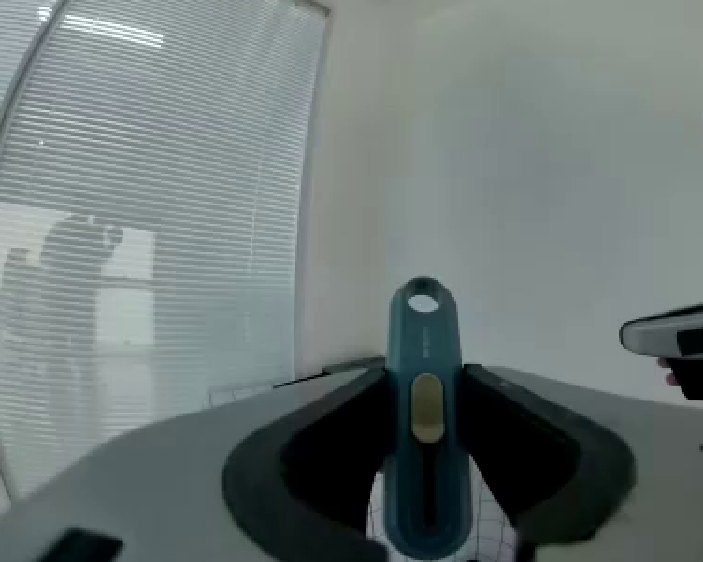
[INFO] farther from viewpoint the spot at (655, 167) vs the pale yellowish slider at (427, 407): spot at (655, 167)
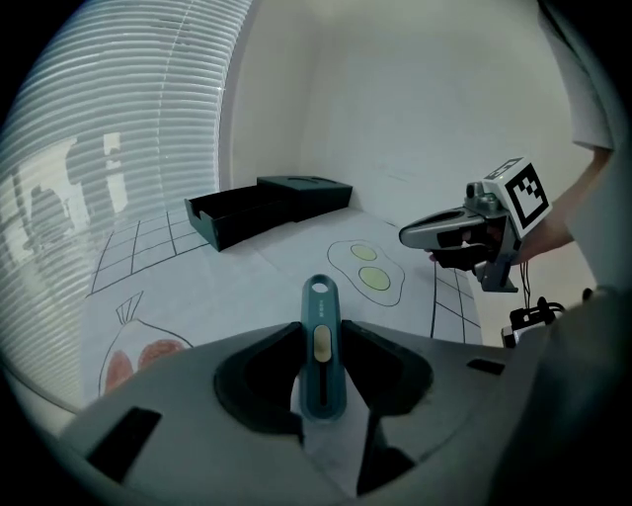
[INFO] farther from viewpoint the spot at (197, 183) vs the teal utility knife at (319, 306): spot at (197, 183)
